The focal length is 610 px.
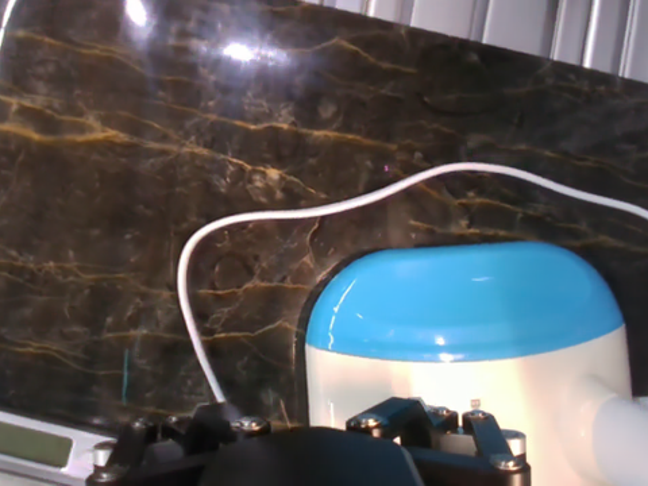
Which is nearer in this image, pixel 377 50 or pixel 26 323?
pixel 26 323

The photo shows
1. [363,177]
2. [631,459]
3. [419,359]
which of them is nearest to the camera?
[631,459]

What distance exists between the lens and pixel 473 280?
290 millimetres

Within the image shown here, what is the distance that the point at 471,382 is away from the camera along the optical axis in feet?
0.913

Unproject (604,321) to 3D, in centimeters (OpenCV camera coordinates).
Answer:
(13.2, 3.7, 29.0)

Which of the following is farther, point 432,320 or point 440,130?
point 440,130

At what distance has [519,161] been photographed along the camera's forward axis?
0.320 metres

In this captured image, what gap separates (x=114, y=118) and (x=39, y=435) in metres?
0.151

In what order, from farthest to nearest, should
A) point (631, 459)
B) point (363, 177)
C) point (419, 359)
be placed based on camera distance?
point (363, 177), point (419, 359), point (631, 459)

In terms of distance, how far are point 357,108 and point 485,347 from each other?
0.133 meters

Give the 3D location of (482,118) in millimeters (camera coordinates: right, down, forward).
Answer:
(83, -65, 318)

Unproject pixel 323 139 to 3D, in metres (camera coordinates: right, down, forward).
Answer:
(0.000, -0.052, 0.308)

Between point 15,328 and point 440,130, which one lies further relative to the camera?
point 440,130

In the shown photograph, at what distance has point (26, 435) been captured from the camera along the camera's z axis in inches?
10.93

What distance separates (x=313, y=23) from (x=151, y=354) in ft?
0.601

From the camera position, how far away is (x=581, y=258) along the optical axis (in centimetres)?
30.2

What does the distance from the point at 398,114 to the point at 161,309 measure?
15.4cm

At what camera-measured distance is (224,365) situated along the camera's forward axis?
0.298 meters

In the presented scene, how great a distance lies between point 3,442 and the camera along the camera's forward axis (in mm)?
276

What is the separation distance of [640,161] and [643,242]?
0.043m

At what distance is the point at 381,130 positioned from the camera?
1.021 ft

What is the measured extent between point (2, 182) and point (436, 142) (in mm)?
213

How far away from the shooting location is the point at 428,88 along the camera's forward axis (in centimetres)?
31.5
